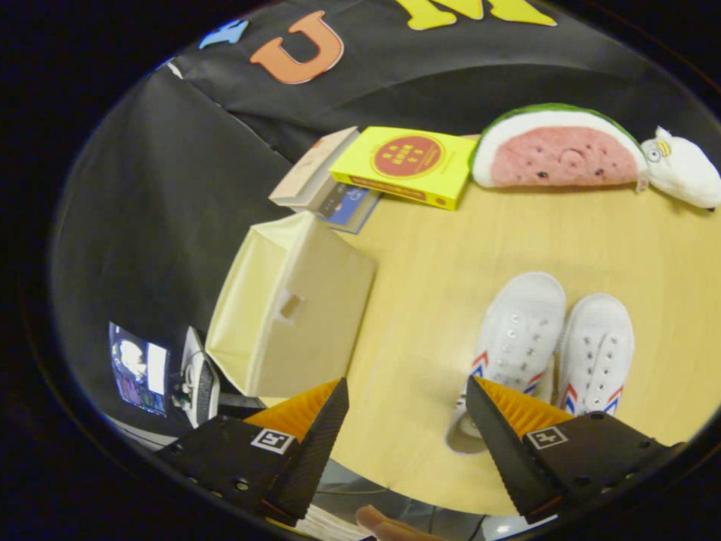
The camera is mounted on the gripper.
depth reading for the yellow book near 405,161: 38.4 cm
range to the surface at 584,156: 15.2 cm
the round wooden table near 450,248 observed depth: 34.1 cm
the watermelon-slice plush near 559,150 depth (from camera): 17.1 cm
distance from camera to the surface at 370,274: 38.8 cm
